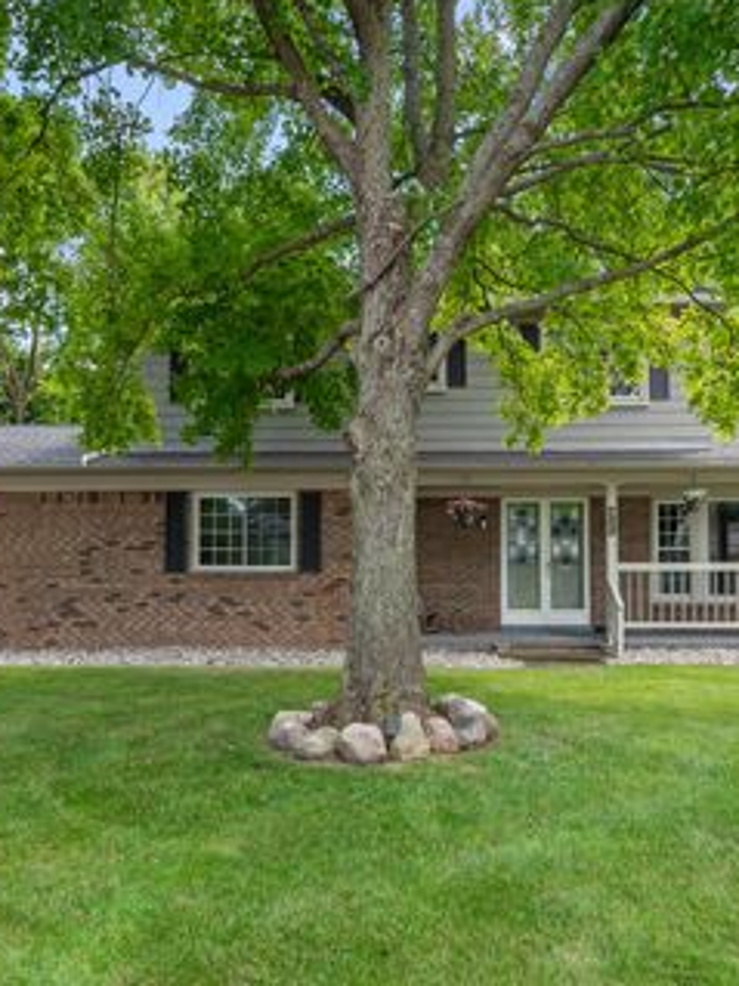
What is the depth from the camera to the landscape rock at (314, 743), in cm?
702.3
